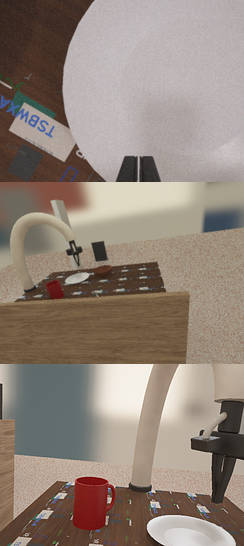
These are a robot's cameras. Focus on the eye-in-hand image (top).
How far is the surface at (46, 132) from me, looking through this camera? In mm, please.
Depth: 237 millimeters.
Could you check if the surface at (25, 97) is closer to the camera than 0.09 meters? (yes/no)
no
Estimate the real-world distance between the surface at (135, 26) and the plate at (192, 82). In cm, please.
It comes to 7 centimeters.
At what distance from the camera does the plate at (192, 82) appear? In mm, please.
Looks like 218 millimeters.
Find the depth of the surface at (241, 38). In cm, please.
The surface at (241, 38) sits about 21 centimeters away.
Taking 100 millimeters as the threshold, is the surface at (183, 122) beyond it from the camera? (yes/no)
yes
